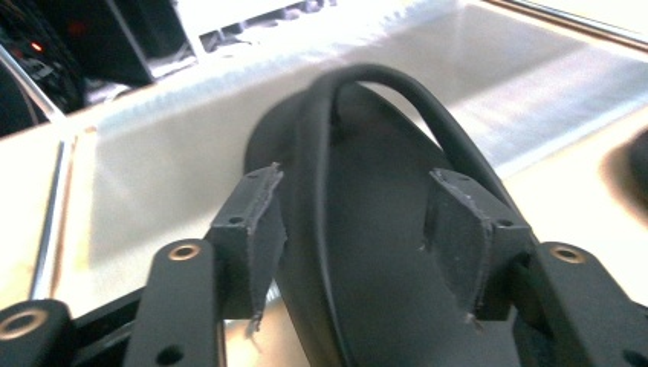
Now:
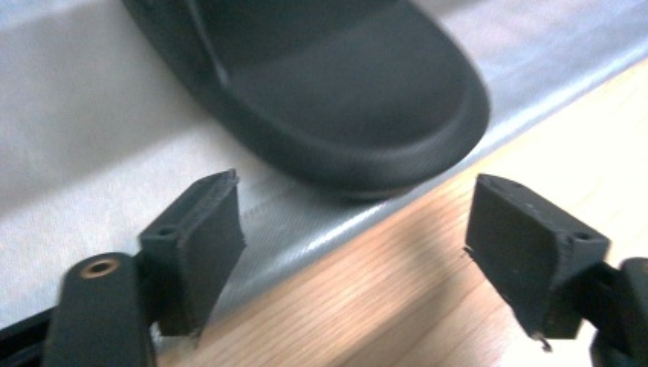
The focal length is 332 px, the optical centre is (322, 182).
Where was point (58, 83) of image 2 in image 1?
[180, 154]
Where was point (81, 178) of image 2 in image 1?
[195, 213]
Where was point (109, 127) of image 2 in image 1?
[211, 183]
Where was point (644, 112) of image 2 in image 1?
[572, 180]
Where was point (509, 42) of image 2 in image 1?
[481, 129]
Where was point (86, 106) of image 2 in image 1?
[197, 169]
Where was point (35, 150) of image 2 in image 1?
[168, 196]
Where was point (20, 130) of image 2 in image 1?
[159, 184]
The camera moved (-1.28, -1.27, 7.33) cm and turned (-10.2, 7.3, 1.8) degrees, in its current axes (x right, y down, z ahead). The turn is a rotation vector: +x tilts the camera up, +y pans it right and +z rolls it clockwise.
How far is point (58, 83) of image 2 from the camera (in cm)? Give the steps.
In image 1: (180, 154)
Lens distortion: small
With the camera's turn undone = (180, 154) rotated by (10.2, -7.3, -1.8) degrees = (119, 94)
Disparity in x = 119 − 58 = 61 px
Pixels from centre = 119 − 322 = -203 px
Depth = (focal length × move right − pixels from centre × move ahead) ÷ disparity = (332 × (-1.28) − (-203) × 7.33) ÷ 61 = (-424.96 − (-1487.99)) ÷ 61 = 1063.03 ÷ 61 = 17.4 cm
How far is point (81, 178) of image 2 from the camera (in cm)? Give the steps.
In image 1: (195, 213)
Lens distortion: small
With the camera's turn undone = (195, 213) rotated by (10.2, -7.3, -1.8) degrees = (144, 159)
Disparity in x = 144 − 81 = 63 px
Pixels from centre = 144 − 322 = -178 px
Depth = (focal length × move right − pixels from centre × move ahead) ÷ disparity = (332 × (-1.28) − (-178) × 7.33) ÷ 63 = (-424.96 − (-1304.74)) ÷ 63 = 879.78 ÷ 63 = 14.0 cm
